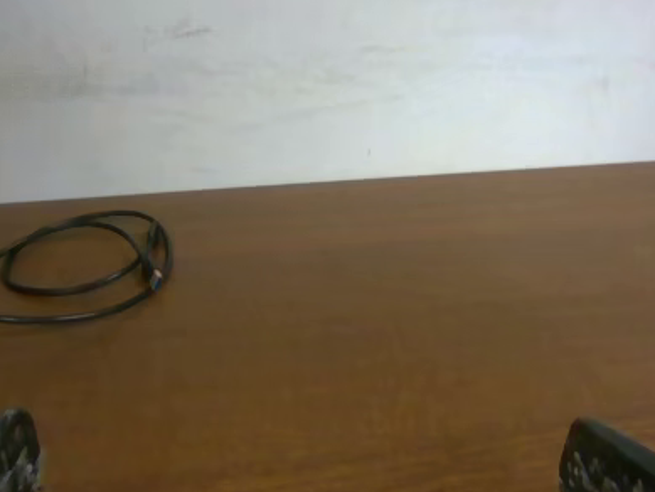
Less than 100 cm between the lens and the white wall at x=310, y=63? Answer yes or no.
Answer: yes
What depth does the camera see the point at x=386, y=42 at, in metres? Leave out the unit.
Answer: 0.572
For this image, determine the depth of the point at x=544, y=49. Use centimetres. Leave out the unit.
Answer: 59.6
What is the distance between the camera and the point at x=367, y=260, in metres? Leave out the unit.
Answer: 0.485
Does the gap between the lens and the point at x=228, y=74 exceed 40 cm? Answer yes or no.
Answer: yes
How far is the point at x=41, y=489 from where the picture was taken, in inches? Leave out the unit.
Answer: 11.1
